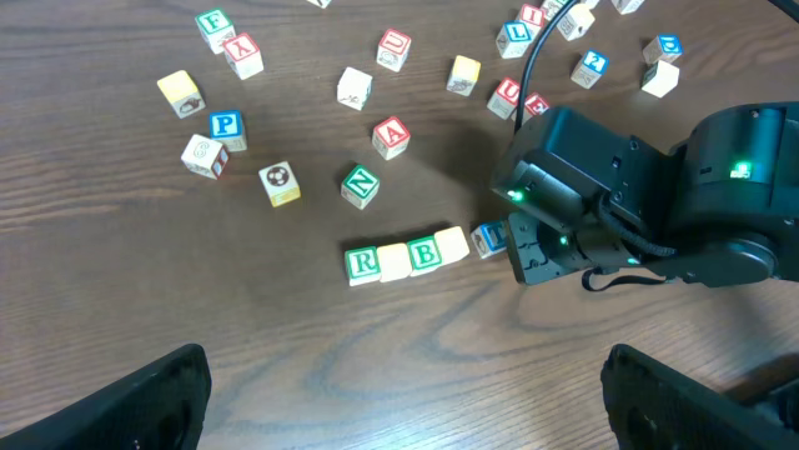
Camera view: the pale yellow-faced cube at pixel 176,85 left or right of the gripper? Left
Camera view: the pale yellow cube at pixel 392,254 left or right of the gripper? Left
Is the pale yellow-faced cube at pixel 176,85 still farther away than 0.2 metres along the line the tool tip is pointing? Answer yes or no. Yes
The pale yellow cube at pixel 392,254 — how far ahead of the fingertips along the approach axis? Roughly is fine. 27 centimetres
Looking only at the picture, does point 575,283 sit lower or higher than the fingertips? Higher
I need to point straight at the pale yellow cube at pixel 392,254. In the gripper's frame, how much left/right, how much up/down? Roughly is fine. 1 centimetre to the left / 13 centimetres down
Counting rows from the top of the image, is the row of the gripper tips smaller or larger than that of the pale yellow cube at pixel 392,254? Larger
